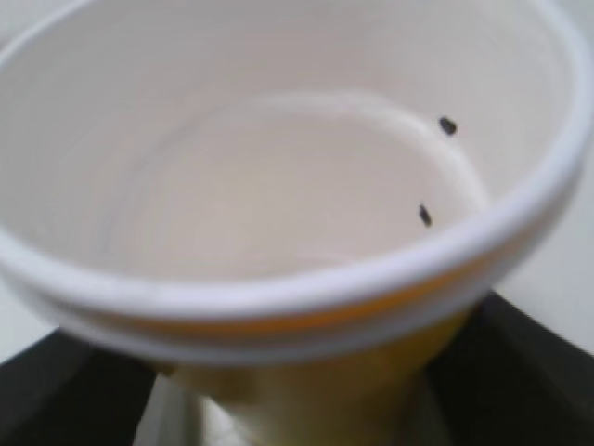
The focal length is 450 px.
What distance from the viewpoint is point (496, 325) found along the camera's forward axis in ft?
0.290

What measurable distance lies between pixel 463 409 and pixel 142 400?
0.229 feet

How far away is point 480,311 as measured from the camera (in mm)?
94

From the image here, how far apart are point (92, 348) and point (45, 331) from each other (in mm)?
54

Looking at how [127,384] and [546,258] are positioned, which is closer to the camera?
[127,384]

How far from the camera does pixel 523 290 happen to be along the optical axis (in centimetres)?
11.6

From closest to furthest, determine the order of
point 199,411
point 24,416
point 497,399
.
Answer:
point 24,416
point 497,399
point 199,411

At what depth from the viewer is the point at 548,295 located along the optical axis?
11.5cm

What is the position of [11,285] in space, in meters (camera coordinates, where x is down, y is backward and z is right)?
(0.023, -0.132, -0.083)

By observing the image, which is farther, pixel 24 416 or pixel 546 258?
pixel 546 258

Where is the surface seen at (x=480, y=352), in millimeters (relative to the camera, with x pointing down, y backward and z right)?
(28, -89, 35)

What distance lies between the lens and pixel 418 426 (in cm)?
9.9

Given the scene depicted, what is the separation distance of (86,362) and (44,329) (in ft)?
0.192

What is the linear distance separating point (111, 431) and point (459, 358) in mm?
71

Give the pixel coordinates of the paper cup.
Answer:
[297, 214]

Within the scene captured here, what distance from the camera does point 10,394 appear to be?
0.065 m

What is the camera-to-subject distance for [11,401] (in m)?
0.063

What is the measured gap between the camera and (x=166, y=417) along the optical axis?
105 millimetres
